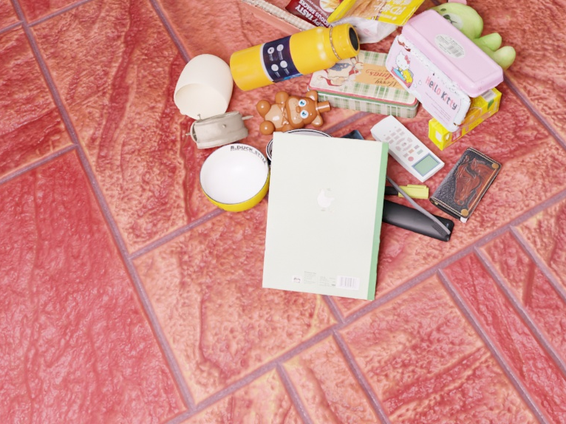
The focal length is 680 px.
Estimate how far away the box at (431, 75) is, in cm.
114.7
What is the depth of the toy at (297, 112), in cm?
121.0
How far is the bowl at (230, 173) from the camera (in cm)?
115.0
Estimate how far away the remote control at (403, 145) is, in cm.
118.5
